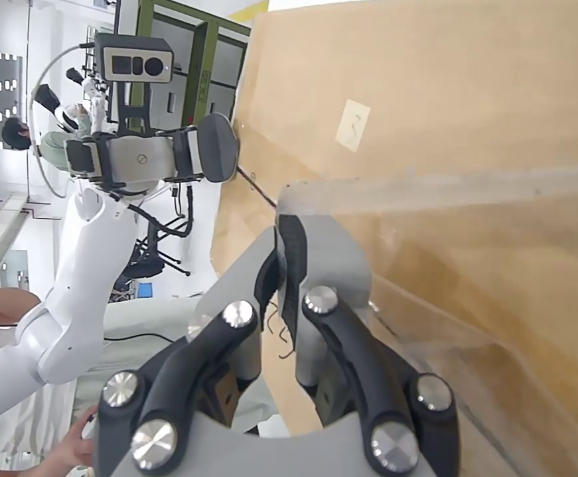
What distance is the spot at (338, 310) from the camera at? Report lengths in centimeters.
Roughly 8.2 centimeters.
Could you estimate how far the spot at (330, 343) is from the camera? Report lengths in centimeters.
Roughly 7.8 centimeters.
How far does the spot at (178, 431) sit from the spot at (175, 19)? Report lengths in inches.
Roughly 71.7 inches.
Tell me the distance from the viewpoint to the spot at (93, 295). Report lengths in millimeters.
Roughly 409 millimeters.
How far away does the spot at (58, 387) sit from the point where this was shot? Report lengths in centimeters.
Roughly 61.2 centimeters.
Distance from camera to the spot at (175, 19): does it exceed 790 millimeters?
Yep.
